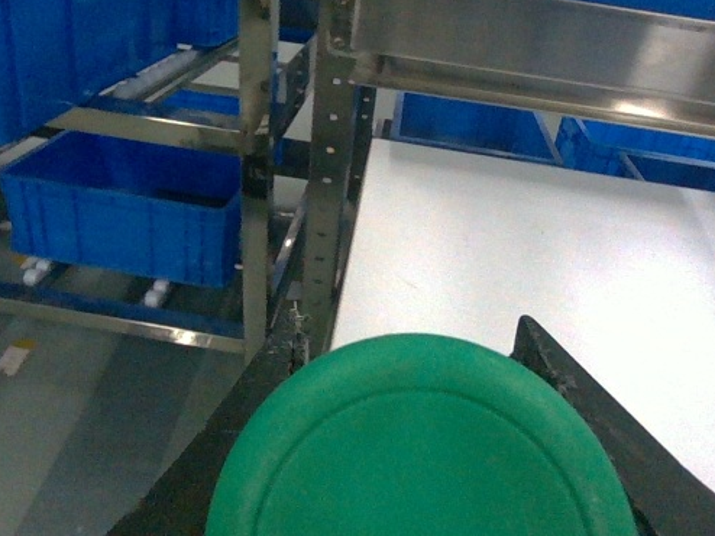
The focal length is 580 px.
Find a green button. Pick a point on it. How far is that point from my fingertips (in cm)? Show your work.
Where the fingertips would meet: pixel (404, 330), depth ≈ 10.1 cm
Green button: pixel (423, 457), depth ≈ 6.2 cm
Ahead = object depth - fingertip depth = 6.2 - 10.1 = -3.9 cm
Right of the fingertips ≈ -0.2 cm
Down from the fingertips ≈ 0.5 cm
Total distance = √(ahead² + right² + down²) = √((-3.9)² + (-0.2)² + 0.5²) = 3.9 cm
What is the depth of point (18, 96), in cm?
58.9
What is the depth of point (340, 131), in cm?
75.1
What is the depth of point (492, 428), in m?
0.06
